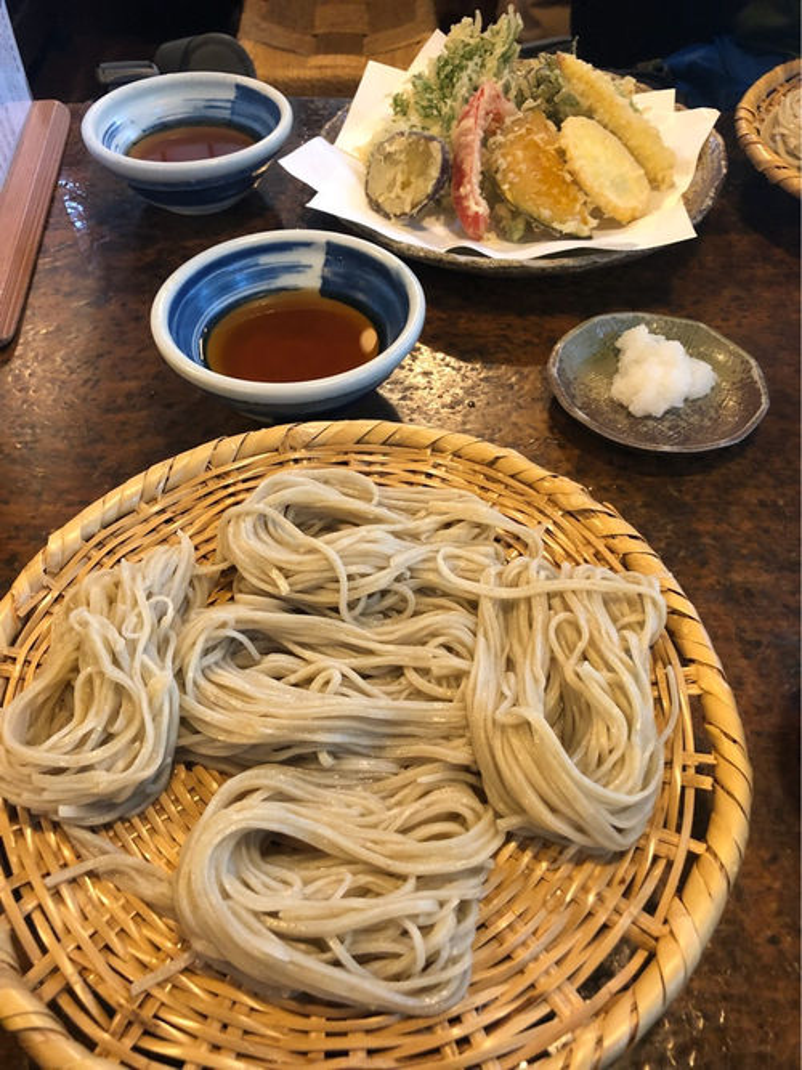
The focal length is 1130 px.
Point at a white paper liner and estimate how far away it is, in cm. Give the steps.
Position in the image: (446, 228)
Opposite edges: (279, 161), (687, 186)
Size in the image = sqrt((687 - 279)**2 + (186 - 161)**2) = 409 px
Real size ~ 22.1 cm
Distance = focal length * real size / size in the image = 1130 * 22.1 / 409 = 61.1 cm
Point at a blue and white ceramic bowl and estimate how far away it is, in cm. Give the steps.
Position in the image: (276, 275)
Opposite edges: (151, 323), (424, 300)
Size in the image = sqrt((424 - 151)**2 + (323 - 300)**2) = 274 px
Real size ~ 12.2 cm
Distance = focal length * real size / size in the image = 1130 * 12.2 / 274 = 50.3 cm
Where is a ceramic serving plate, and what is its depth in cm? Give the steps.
Position in the image: (555, 262)
Opposite edges: (344, 223), (712, 204)
Size in the image = sqrt((712 - 344)**2 + (223 - 204)**2) = 368 px
Real size ~ 19.3 cm
Distance = focal length * real size / size in the image = 1130 * 19.3 / 368 = 59.3 cm
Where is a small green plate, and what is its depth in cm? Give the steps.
Position in the image: (676, 425)
Opposite edges: (549, 364), (767, 408)
Size in the image = sqrt((767 - 549)**2 + (408 - 364)**2) = 222 px
Real size ~ 10.2 cm
Distance = focal length * real size / size in the image = 1130 * 10.2 / 222 = 51.9 cm
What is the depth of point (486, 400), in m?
0.532
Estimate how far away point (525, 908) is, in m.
0.372
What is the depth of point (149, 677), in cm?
39.1
